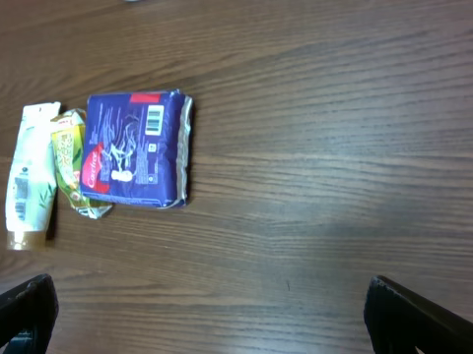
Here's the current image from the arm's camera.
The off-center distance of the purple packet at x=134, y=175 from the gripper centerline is 3 inches left.
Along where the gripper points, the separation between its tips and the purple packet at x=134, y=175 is 10 inches.
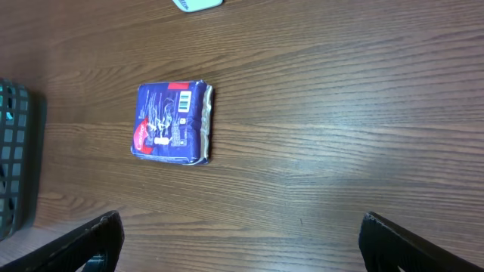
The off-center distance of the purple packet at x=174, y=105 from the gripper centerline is 4 inches left.
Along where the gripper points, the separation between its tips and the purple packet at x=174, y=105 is 12 inches.
